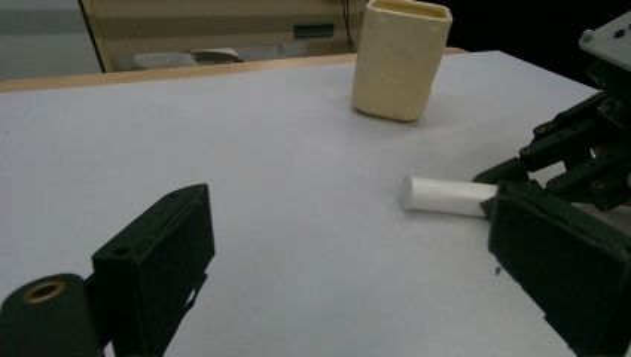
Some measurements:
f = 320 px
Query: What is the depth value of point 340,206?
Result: 246 mm.
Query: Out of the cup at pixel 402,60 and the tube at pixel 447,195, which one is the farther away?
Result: The cup.
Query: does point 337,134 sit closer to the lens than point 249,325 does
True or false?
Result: False.
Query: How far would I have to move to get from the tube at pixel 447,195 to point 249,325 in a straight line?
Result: 162 mm.
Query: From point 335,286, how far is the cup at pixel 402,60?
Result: 229 mm.
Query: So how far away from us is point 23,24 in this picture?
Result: 1035 mm.
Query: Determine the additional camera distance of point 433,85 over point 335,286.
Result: 268 mm.
